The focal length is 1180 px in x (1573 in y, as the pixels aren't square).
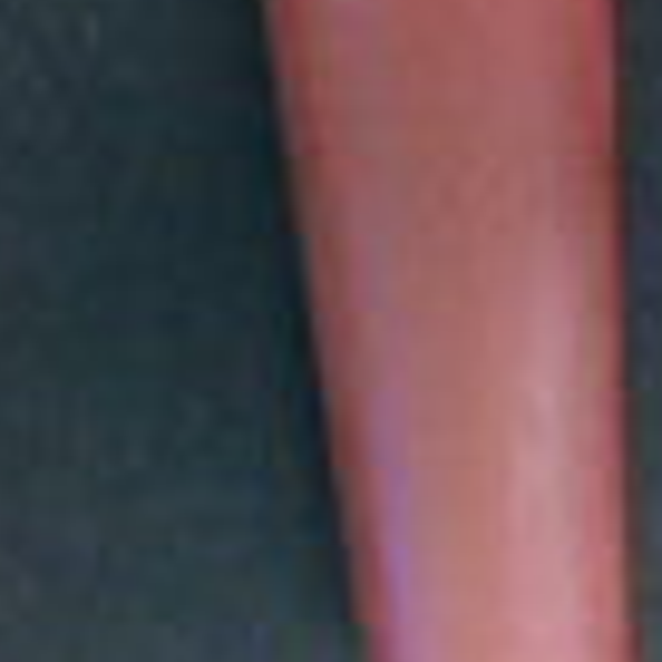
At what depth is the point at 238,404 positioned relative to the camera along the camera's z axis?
9.8cm

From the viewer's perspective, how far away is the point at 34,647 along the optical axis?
0.109 metres

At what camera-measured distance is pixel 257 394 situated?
0.098m

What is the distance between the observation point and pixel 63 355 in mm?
96

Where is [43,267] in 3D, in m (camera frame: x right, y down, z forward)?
(-0.023, -0.004, 0.092)

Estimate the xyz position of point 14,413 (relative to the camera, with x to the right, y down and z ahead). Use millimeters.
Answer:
(-26, 5, 98)

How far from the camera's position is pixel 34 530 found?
103mm

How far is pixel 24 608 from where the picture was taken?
0.350ft

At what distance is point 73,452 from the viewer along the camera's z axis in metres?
0.100

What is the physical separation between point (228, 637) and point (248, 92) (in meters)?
0.041

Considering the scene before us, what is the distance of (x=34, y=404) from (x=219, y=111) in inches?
1.02

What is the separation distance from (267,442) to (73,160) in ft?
0.081

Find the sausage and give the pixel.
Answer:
(413, 199)

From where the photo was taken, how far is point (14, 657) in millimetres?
109

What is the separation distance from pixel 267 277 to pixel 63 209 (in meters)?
0.016
